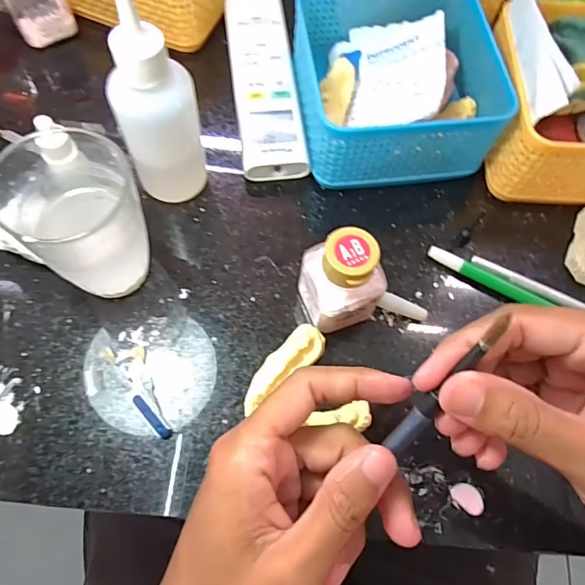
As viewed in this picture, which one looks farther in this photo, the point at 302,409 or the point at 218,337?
the point at 218,337

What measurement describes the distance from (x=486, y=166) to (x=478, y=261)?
3.16 inches

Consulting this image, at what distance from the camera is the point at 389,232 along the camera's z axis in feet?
1.117

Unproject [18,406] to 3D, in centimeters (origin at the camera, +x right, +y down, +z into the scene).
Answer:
(-16.2, 6.8, 28.1)

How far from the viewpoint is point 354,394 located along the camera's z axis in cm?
20.0

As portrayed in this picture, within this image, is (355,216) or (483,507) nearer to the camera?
(483,507)

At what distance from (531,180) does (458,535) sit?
9.19 inches

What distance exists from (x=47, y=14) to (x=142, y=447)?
0.332m

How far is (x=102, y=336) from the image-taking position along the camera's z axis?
0.299m

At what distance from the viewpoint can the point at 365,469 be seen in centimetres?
18.1

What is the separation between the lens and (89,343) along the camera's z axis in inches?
11.76

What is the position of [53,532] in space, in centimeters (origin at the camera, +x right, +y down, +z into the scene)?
(-49.7, 50.2, 98.3)

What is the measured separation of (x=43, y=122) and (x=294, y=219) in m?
0.164

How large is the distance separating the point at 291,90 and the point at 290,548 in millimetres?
305

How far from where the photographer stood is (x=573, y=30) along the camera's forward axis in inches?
13.46

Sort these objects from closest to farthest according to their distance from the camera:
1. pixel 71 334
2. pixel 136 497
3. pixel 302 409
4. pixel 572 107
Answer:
pixel 302 409 → pixel 136 497 → pixel 71 334 → pixel 572 107

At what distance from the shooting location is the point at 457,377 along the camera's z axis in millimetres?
173

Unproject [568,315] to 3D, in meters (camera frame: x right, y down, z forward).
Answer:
(0.100, 0.009, 0.173)

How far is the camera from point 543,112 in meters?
0.296

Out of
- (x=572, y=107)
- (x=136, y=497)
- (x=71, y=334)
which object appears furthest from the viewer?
(x=572, y=107)

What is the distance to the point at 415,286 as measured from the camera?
32.5 centimetres

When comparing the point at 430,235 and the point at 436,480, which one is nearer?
the point at 436,480
